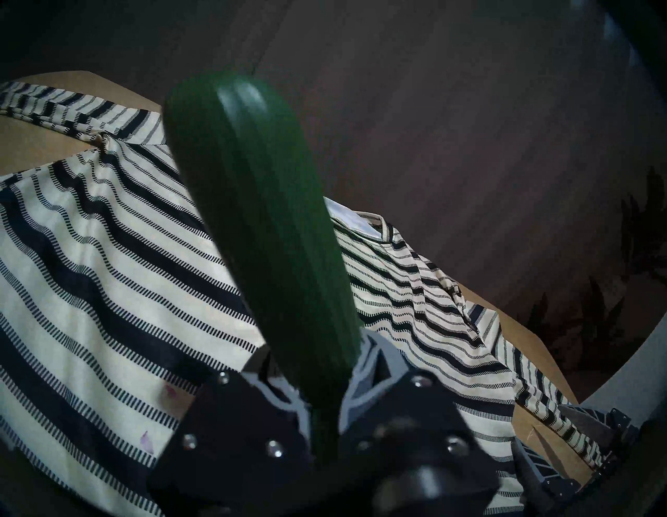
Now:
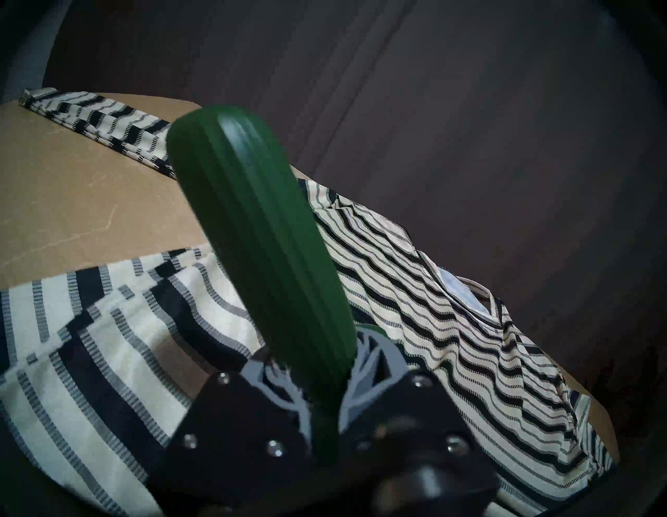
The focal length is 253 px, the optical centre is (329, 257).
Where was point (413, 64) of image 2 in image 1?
[317, 18]
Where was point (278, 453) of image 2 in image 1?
on the gripper
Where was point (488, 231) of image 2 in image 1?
[404, 180]
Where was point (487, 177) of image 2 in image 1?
[398, 126]
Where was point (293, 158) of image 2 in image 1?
hidden
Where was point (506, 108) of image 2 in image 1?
[412, 56]
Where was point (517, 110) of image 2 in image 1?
[424, 58]
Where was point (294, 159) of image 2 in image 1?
hidden
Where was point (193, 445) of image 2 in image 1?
on the gripper
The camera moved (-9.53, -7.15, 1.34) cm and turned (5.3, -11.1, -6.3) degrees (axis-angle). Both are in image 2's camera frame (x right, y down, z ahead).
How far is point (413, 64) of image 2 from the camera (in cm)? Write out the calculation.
Match in image 1: (317, 18)
Lens distortion: too large to triangulate
Depth by eye ≈ 79.8 cm
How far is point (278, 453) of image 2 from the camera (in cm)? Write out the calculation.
Match in image 1: it moves with the camera, so can't triangulate
Depth by eye ≈ 5.4 cm
